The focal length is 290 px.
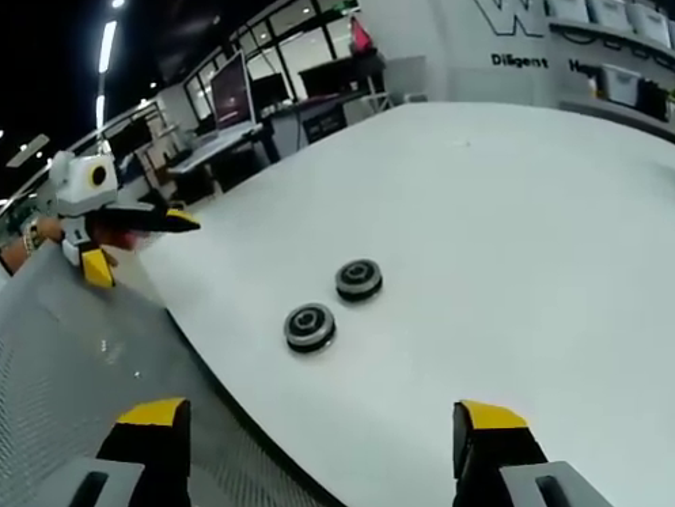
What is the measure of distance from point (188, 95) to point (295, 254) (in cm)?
568.3

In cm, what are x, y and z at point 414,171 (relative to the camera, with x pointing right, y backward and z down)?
(13.2, -46.4, -13.9)

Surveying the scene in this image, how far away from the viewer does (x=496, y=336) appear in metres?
0.19

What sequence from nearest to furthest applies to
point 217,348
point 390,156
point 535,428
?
1. point 535,428
2. point 217,348
3. point 390,156

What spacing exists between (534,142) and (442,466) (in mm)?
621

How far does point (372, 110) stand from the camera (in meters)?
2.32

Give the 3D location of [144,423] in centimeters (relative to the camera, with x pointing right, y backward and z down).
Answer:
(-6.8, -7.2, 6.0)

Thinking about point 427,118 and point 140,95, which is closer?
point 427,118

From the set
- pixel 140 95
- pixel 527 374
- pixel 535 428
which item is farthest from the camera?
pixel 140 95

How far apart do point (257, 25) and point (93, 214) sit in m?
4.65

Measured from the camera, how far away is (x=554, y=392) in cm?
13.4

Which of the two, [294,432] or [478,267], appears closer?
[294,432]

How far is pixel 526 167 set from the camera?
389 mm

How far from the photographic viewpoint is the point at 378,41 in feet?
6.65

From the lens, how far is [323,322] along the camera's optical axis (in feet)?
0.74

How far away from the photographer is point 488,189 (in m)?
0.36

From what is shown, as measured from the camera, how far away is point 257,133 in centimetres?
74.4

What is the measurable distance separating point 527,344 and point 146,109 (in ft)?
19.29

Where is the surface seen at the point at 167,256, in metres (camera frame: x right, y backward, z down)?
(-0.310, -0.461, 0.003)

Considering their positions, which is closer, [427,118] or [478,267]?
[478,267]

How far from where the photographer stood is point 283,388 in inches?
7.86

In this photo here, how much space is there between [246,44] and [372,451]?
16.322 ft

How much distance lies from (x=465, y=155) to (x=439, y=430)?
47.4 cm
